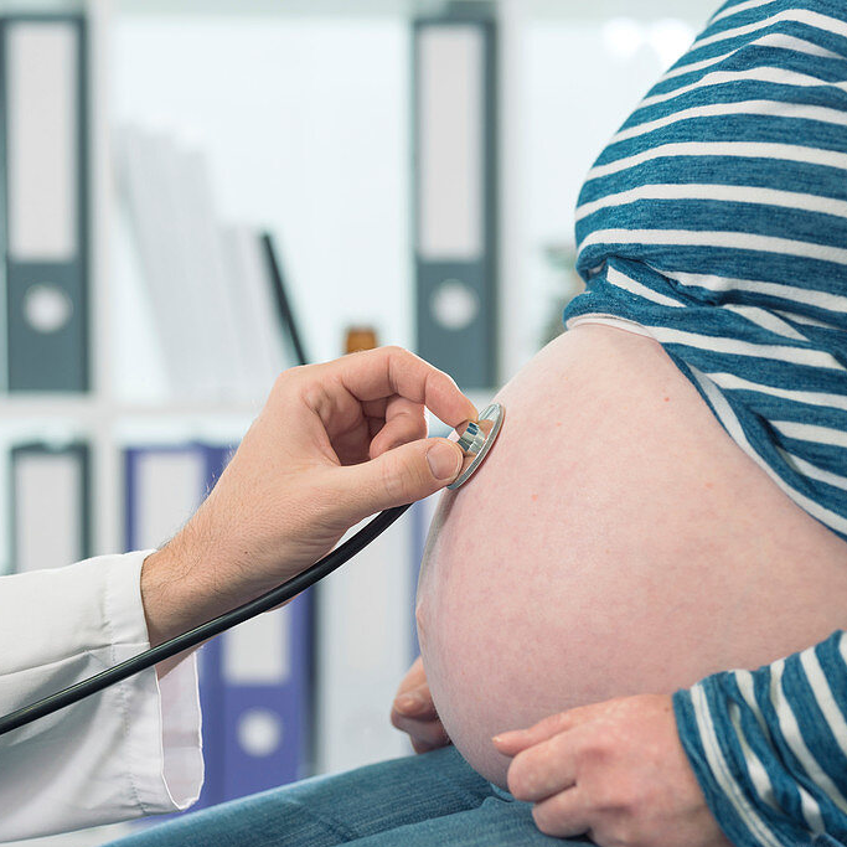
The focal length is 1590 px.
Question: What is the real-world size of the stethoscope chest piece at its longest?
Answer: Around 2 inches long.

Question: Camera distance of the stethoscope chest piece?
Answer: 31 inches or so.

